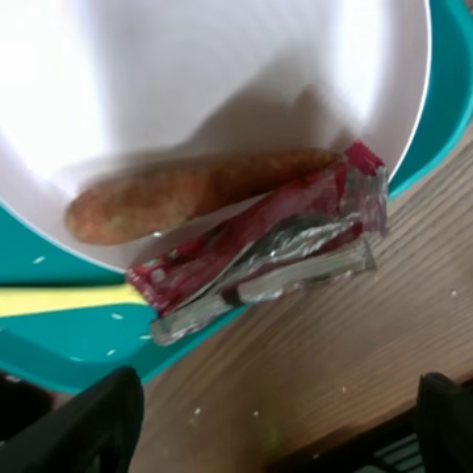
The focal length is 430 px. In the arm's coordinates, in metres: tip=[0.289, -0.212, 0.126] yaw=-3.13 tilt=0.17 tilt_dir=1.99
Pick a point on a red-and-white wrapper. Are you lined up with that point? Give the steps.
Red-and-white wrapper: pixel (289, 245)
Spot straight below the gripper: (262, 172)
Gap right in the image ≈ 0.009 m
Gap up in the image ≈ -0.010 m
Image right, in the arm's axes = (cos(yaw), sin(yaw)) = (cos(-3.13), sin(-3.13)) = (-1.000, -0.012)
Image up, in the arm's axes = (-sin(yaw), cos(yaw)) = (0.012, -1.000)
Move = gap right × image right + gap up × image up = 0.009 × (-1.000, -0.012) + (-0.010) × (0.012, -1.000) = (-0.009, 0.010) m
Target = tip + move = (0.289, -0.212) + (-0.009, 0.010) = (0.280, -0.202) m
Length of the move = √((-0.009)² + 0.010²) = 0.013 m
Lined up (within 0.02 m)? 0.013 < 0.02, so yes
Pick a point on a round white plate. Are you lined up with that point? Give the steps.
Round white plate: pixel (79, 90)
Spot straight below the gripper: (262, 172)
Gap right in the image ≈ -0.073 m
Gap up in the image ≈ 0.032 m
Image right, in the arm's axes = (cos(yaw), sin(yaw)) = (cos(-3.13), sin(-3.13)) = (-1.000, -0.012)
Image up, in the arm's axes = (-sin(yaw), cos(yaw)) = (0.012, -1.000)
Move = gap right × image right + gap up × image up = -0.073 × (-1.000, -0.012) + 0.032 × (0.012, -1.000) = (0.073, -0.031) m
Target = tip + move = (0.289, -0.212) + (0.073, -0.031) = (0.362, -0.243) m
Length of the move = √(0.073² + (-0.031)²) = 0.079 m
Lined up (within 0.02 m)? 0.079 ≥ 0.02, so no
